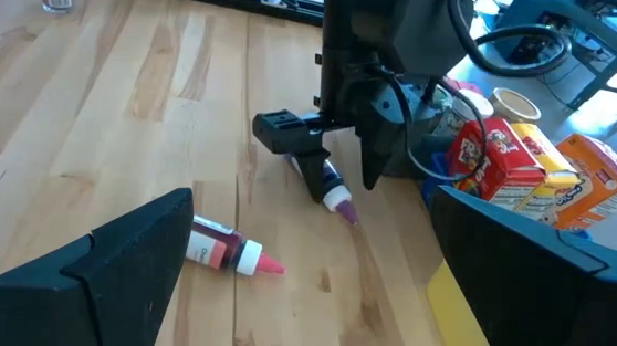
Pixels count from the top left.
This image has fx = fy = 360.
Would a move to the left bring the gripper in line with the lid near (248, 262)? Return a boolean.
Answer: true
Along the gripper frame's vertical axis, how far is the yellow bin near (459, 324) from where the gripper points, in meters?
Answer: The gripper's vertical error to the yellow bin near (459, 324), expressed in its own frame, is 0.186 meters down.
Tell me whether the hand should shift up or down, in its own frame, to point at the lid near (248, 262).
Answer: In the gripper's own frame, pointing straight at the lid near (248, 262) requires the gripper to move down.
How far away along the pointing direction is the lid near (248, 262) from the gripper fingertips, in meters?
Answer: That'd be 0.146 meters.
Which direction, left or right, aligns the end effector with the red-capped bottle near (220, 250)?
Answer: left
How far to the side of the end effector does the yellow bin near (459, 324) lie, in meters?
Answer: Around 0.133 meters right.
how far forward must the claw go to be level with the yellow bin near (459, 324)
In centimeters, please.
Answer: Estimated 13.0 centimeters.
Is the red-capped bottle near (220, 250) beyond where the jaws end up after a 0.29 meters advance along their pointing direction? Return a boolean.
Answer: false
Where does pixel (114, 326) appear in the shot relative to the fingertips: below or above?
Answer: In the shot, pixel (114, 326) is below the fingertips.
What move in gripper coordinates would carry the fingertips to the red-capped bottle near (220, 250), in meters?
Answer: Go 0.063 meters left, 0.124 meters down and 0.145 meters forward.
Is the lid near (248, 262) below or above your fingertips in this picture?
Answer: In the picture, the lid near (248, 262) is below the fingertips.
